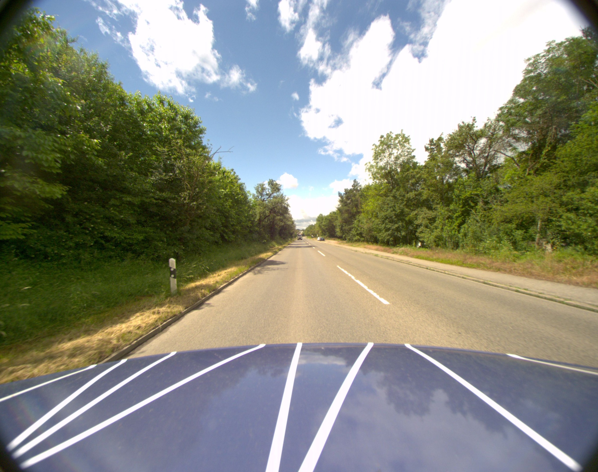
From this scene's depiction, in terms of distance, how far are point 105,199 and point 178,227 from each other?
275cm

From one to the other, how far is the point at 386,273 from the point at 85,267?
36.8ft

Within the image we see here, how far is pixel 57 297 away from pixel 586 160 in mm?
17945

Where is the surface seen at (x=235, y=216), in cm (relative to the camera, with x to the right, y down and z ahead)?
(-580, -197, 1879)

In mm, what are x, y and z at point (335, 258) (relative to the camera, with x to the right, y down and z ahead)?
(2634, 1462, 15627)

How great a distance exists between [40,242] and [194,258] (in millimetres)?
5706

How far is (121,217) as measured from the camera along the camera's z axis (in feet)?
25.8

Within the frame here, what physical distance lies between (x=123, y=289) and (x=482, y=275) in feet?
43.7

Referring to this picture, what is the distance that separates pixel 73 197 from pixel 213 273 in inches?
225

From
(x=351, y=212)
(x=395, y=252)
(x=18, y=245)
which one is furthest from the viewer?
(x=351, y=212)

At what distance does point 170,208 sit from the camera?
385 inches

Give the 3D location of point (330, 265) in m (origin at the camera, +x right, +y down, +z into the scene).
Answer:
(1.69, 1.50, 11.72)

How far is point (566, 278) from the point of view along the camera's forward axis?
688 cm

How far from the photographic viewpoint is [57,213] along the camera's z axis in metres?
6.84

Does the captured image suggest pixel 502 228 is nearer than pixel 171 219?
No

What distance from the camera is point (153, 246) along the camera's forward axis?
8.95 meters

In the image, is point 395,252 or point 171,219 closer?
point 171,219

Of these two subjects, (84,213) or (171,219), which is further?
(171,219)

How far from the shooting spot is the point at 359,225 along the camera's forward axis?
116 ft

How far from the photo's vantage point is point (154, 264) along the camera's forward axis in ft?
30.1

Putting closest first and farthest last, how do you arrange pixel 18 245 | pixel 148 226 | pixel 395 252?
pixel 18 245
pixel 148 226
pixel 395 252

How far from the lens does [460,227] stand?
1559 centimetres

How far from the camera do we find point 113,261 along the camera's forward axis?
26.6ft
